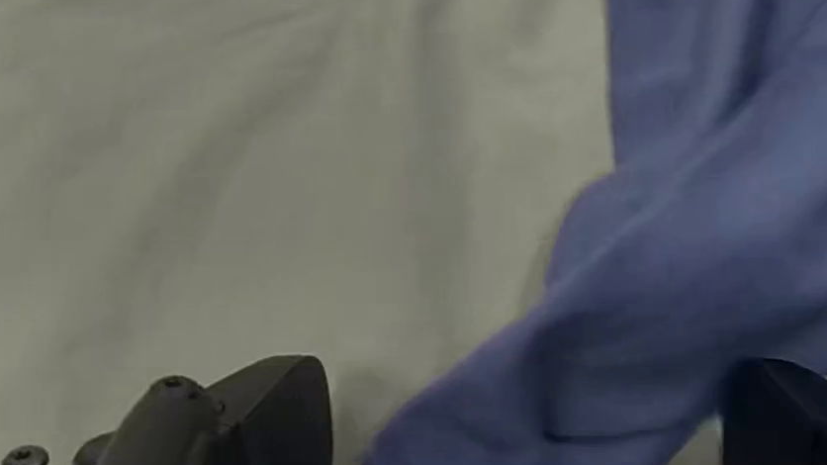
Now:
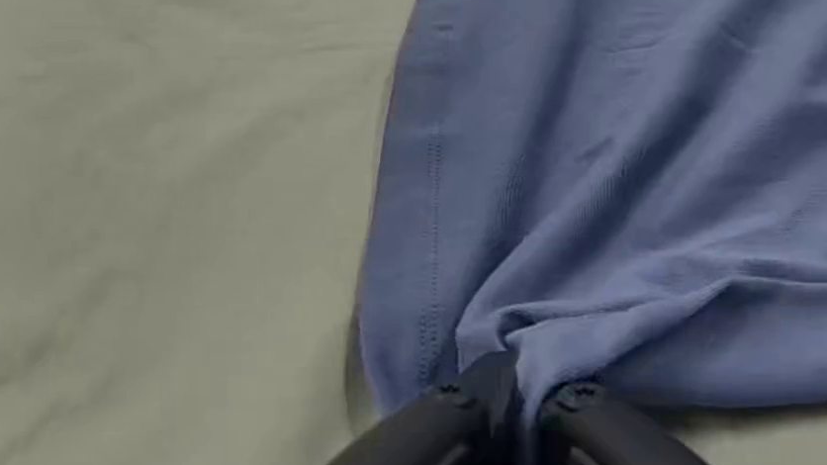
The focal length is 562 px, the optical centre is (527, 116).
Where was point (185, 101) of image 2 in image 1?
[100, 132]
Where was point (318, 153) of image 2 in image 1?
[286, 166]
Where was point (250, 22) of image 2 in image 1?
[152, 7]
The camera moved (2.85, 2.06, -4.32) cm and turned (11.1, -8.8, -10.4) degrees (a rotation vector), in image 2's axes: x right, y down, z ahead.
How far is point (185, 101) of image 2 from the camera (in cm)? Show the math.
Match in image 1: (100, 132)
Lens distortion: too large to triangulate
Depth by eye ~ 22.7 cm
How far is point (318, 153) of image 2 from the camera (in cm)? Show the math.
Match in image 1: (286, 166)
Lens distortion: too large to triangulate
Depth by eye ~ 20.5 cm
